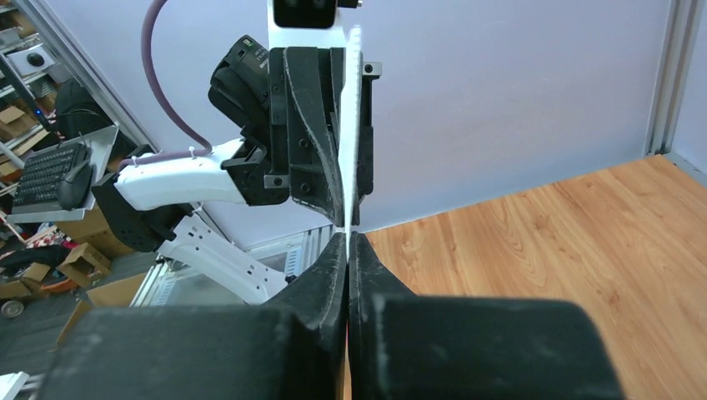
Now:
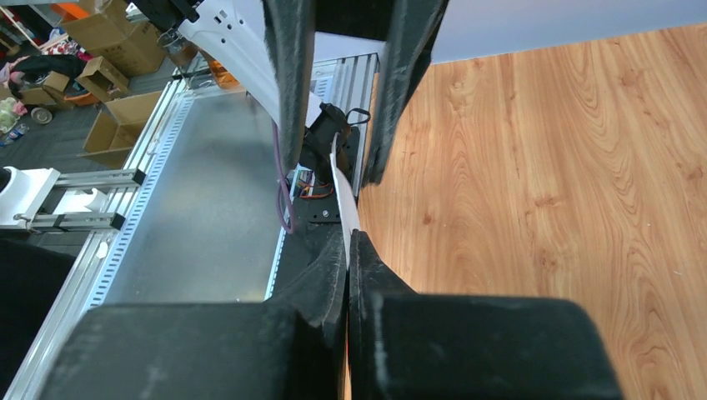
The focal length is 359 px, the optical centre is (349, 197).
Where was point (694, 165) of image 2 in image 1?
[609, 289]
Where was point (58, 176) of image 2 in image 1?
[26, 379]
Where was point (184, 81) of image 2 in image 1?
[167, 264]
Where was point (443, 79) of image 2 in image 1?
[395, 240]
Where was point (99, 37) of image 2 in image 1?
[87, 225]
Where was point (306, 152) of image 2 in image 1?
hidden
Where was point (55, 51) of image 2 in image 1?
[41, 243]
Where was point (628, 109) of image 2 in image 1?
[546, 248]
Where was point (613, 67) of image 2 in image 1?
[526, 215]
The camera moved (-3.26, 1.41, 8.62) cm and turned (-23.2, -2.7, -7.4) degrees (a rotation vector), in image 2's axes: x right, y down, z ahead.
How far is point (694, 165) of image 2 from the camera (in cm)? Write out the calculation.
In image 1: (609, 289)
Lens distortion: small
Without the rotation = (609, 289) rotated by (23.2, 2.7, 7.4) degrees = (620, 176)
Shift in x = 620 - 694 = -74 px
Pixels from centre = 620 - 349 = 271 px
Depth = (focal length * move right - pixels from centre * move ahead) / shift = (359 * (-3.26) - 271 * 8.62) / (-74) = (-1170.34 - 2336.02) / (-74) = -3506.36 / (-74) = 47.4 cm
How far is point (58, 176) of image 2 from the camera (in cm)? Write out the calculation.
In image 1: (26, 379)
Lens distortion: small
Without the rotation = (26, 379) rotated by (23.2, 2.7, 7.4) degrees = (72, 182)
Shift in x = 72 - 58 = 14 px
Pixels from centre = 72 - 349 = -277 px
Depth = (focal length * move right - pixels from centre * move ahead) / shift = (359 * (-3.26) - (-277) * 8.62) / 14 = (-1170.34 - (-2387.74)) / 14 = 1217.4 / 14 = 87.0 cm
